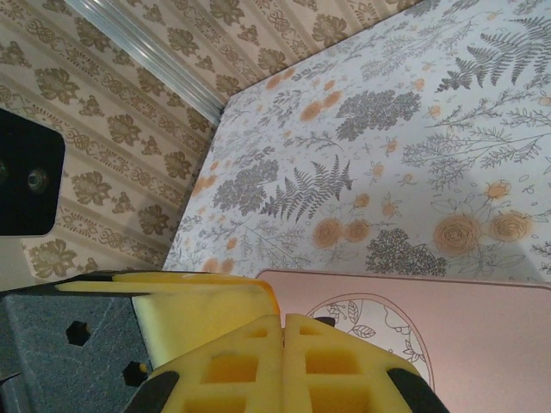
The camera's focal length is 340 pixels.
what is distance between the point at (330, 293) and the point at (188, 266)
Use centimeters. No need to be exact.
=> 36 centimetres
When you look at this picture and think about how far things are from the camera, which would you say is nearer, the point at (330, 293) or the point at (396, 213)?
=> The point at (330, 293)
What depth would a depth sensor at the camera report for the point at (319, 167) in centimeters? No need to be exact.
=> 48 centimetres
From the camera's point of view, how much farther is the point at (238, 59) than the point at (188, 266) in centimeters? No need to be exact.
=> 14 centimetres
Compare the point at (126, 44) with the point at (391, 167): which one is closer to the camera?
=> The point at (391, 167)
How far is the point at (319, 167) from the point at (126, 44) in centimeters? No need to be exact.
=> 52 centimetres
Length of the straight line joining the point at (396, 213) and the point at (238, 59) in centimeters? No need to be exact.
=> 52 centimetres
